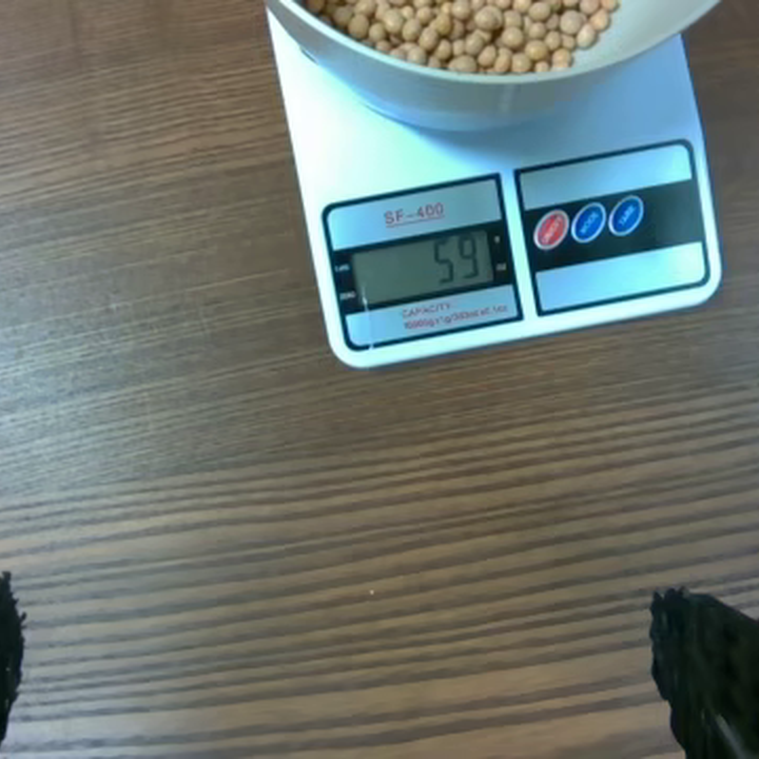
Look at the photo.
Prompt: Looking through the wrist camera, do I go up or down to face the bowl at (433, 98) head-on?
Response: up

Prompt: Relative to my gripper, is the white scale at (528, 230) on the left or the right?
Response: right

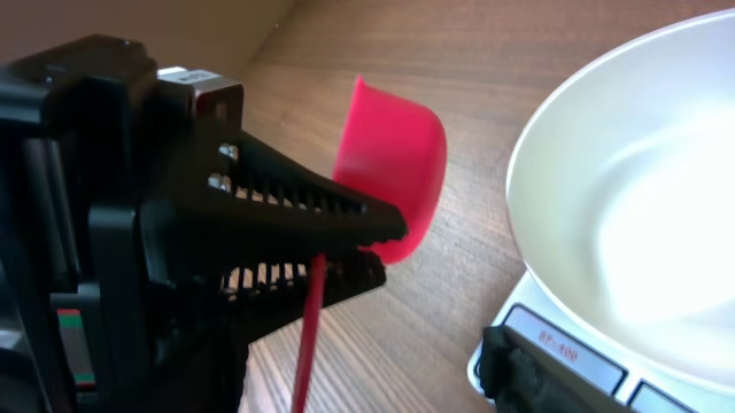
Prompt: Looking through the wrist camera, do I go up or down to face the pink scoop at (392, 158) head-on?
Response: up

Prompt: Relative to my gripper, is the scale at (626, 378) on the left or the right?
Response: right

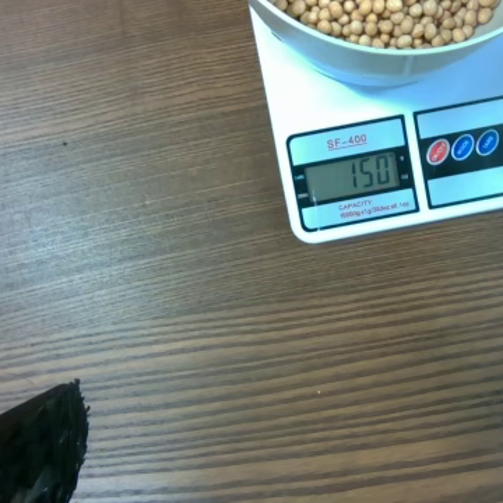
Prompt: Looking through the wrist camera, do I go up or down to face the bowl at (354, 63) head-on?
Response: up

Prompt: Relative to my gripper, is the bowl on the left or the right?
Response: right

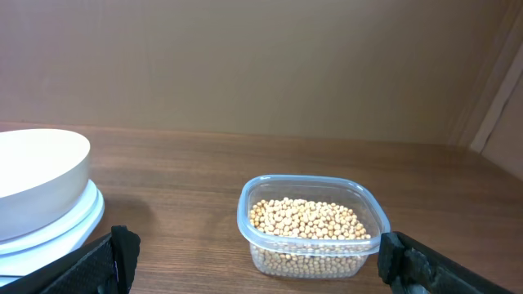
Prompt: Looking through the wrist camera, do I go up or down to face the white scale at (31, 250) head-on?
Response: down

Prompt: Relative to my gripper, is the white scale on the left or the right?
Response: left

